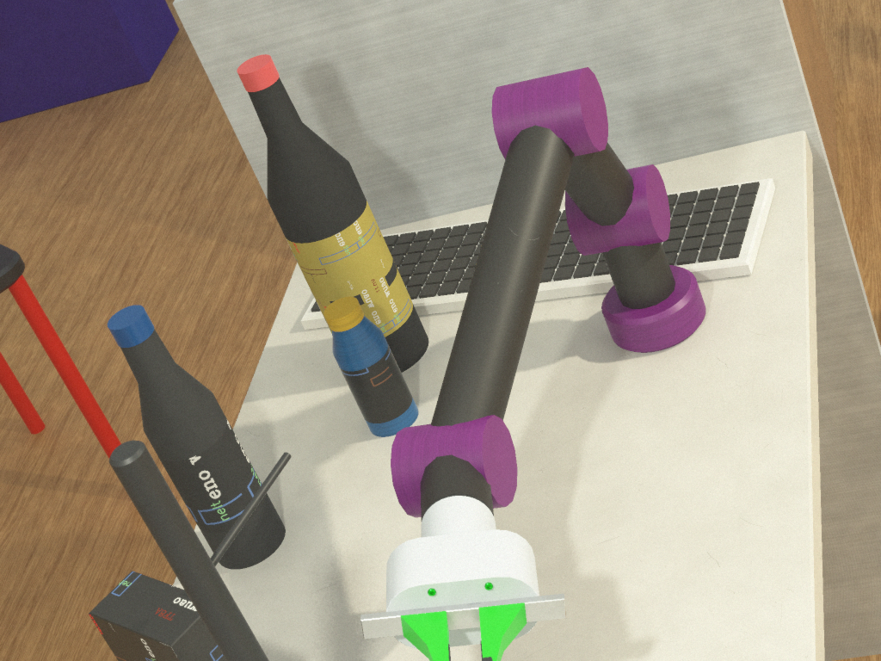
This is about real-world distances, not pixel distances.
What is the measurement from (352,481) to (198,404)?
0.170 metres

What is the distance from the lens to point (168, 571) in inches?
104.81

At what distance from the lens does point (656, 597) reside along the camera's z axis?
122.8cm

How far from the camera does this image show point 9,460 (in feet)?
10.151

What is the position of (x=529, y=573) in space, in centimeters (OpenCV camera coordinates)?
(5.4, 14.6, 107.9)

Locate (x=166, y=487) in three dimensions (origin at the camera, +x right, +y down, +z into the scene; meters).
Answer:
(-0.148, 0.085, 0.972)

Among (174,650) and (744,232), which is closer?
(174,650)

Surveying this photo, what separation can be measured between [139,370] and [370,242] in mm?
265

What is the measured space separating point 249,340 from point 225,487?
5.779 ft

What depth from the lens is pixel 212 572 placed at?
100.2cm

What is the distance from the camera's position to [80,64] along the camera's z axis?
169.75 inches

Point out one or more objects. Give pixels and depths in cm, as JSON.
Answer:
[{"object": "bottle", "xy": [370, 369], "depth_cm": 146.3}]

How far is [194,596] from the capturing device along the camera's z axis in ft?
3.291

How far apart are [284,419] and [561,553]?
36.7 cm

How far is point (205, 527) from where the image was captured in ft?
4.613

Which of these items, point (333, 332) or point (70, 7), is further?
point (70, 7)

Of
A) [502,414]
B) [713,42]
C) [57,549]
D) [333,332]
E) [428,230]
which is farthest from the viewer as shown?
[57,549]

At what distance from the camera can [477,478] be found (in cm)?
117.4
